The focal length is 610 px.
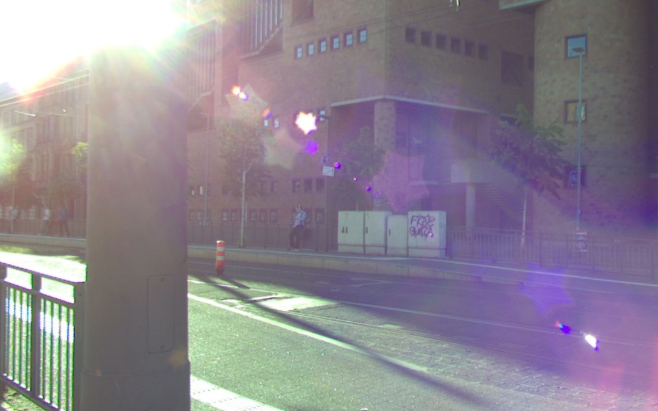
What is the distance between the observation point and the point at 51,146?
229 feet

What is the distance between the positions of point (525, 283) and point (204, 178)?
39.5 metres

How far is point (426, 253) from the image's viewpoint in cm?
1774

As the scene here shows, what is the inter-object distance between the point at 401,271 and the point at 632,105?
21.3m

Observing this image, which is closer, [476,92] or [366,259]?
[366,259]

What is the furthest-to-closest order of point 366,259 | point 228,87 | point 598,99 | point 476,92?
point 228,87 → point 476,92 → point 598,99 → point 366,259

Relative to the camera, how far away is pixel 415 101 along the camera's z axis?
121 feet

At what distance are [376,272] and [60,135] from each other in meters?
63.7

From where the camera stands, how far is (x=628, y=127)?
97.2 feet

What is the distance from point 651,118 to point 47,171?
6270 cm

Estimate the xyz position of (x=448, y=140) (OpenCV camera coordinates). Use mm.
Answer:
(8593, -4522, 42894)

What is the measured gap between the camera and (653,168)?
3360 cm

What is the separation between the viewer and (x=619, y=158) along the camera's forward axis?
96.6 feet

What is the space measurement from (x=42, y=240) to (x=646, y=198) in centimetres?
3168

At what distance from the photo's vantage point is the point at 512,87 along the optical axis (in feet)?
135

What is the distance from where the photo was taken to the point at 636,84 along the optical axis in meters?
29.9

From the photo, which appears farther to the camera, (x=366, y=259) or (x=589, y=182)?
(x=589, y=182)

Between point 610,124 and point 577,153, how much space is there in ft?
6.94

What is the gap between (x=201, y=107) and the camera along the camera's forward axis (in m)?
53.9

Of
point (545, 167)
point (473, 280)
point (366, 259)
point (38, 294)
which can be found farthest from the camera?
point (545, 167)

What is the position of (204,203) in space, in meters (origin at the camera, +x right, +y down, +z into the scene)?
(-9.59, -0.12, 49.52)

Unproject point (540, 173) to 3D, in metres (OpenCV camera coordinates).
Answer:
(9.03, -1.34, 25.15)

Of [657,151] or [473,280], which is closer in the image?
[473,280]
